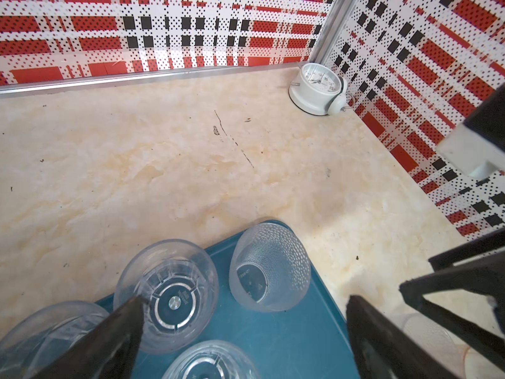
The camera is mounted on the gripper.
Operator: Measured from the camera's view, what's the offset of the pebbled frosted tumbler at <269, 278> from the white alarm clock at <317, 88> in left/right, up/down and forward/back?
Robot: left: 12.7 cm, down: 31.8 cm, back: 17.9 cm
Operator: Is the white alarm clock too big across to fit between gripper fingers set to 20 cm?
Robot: no
